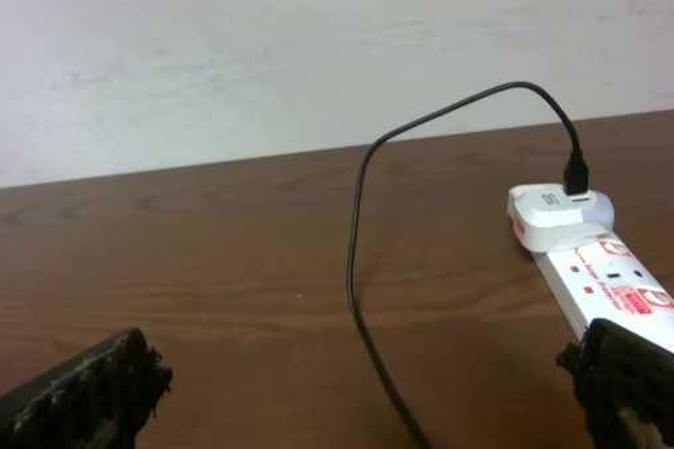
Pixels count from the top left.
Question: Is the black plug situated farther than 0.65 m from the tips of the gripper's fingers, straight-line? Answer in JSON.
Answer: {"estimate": false}

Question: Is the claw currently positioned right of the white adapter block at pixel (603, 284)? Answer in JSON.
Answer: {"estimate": false}

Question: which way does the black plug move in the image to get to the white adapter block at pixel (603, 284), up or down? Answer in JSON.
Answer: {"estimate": "down"}

